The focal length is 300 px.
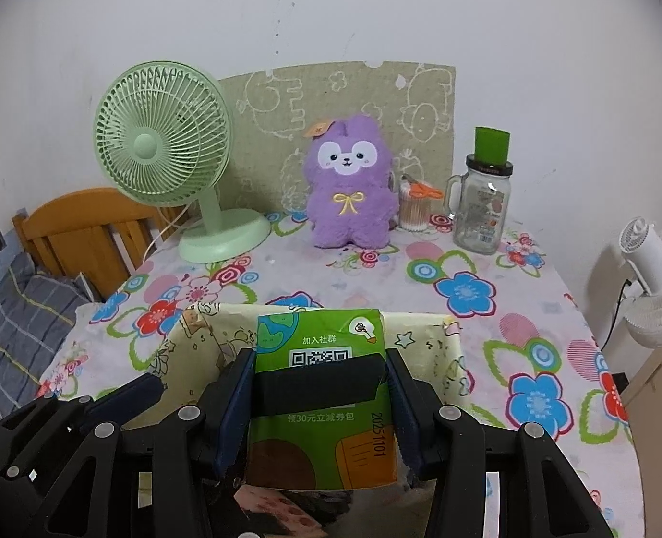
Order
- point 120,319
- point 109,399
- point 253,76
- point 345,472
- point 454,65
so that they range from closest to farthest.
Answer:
point 345,472, point 109,399, point 120,319, point 454,65, point 253,76

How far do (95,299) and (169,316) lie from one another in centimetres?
69.1

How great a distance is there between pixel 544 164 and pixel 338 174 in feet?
1.342

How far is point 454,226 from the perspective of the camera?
1.452 feet

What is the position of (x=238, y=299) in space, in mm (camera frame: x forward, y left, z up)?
(365, 119, -39)

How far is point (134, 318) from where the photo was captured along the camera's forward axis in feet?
1.128

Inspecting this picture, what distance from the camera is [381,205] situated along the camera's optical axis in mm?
423

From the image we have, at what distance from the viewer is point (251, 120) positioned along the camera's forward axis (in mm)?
485

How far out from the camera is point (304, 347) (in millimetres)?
108

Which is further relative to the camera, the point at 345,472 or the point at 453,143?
the point at 453,143

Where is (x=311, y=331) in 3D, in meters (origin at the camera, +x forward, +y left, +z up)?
(0.112, 0.007, -0.024)

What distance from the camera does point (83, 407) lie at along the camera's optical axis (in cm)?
9.1

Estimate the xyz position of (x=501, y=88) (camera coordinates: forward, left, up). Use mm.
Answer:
(382, -300, 317)

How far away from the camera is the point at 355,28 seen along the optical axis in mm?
369

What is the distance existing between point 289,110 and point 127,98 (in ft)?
0.924

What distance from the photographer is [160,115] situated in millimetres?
281

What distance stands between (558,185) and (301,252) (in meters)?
0.527

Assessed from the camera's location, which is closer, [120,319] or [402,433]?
[402,433]

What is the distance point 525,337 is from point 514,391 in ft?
0.257

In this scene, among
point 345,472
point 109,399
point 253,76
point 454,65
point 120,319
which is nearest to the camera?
point 345,472

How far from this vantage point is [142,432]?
0.065 m

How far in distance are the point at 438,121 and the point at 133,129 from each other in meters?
0.470
